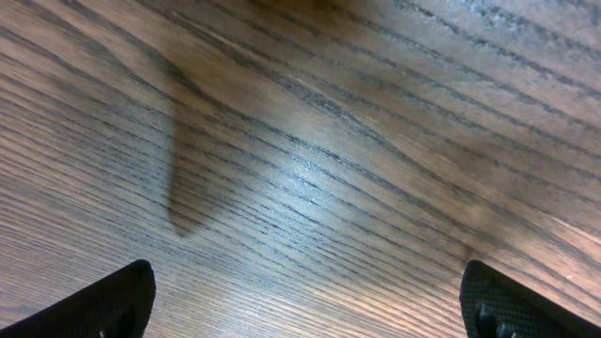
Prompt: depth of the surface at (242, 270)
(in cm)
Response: 11.3 cm

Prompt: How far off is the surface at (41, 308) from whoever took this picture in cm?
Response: 14.7 cm

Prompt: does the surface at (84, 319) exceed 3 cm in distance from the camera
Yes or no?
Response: yes

